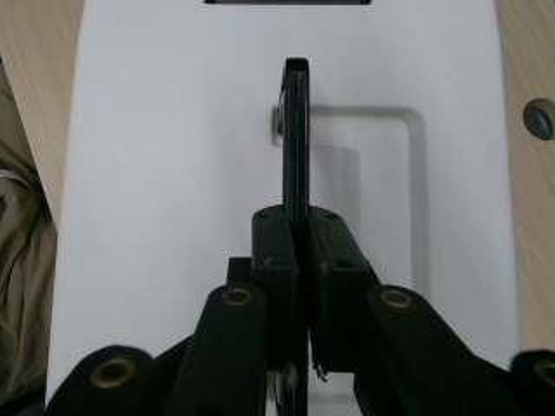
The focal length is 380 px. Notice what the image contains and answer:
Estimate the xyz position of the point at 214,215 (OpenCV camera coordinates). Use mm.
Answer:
(-29, 4, 173)

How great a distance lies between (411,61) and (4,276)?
17.79 inches

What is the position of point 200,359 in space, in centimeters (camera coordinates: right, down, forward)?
(-1.2, 2.3, 5.6)

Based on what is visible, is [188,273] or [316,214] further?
[188,273]

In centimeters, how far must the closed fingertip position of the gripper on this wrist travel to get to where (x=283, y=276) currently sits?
3.7

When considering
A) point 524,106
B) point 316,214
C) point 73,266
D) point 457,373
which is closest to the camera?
point 457,373

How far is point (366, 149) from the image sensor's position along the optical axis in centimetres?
17.8

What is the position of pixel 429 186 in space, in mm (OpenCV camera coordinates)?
(70, -10, 177)

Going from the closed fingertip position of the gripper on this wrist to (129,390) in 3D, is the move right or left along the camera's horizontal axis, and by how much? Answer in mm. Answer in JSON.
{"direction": "left", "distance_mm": 23}

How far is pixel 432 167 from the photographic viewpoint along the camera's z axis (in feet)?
0.583

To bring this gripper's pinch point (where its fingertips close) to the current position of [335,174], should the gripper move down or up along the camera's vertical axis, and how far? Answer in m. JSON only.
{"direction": "up", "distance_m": 0.022}

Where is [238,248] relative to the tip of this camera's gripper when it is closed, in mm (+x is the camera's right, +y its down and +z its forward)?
(-20, 12, 60)

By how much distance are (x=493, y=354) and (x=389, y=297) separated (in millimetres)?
131

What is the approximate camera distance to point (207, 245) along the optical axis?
17.2cm

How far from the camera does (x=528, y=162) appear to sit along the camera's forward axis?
16.28 inches

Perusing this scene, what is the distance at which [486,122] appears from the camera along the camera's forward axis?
17.9 cm

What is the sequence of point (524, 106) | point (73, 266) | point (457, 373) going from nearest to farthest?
point (457, 373) → point (73, 266) → point (524, 106)

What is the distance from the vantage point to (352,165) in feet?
0.582

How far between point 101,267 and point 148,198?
0.126 ft

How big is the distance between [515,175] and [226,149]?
1.182 ft

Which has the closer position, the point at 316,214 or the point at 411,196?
the point at 316,214

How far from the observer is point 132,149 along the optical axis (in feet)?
0.569

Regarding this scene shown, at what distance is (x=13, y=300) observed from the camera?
39.9 centimetres

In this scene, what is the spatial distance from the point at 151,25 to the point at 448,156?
154mm

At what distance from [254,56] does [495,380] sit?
164mm

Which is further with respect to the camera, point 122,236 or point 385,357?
point 122,236

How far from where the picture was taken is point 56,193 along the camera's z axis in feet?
1.155
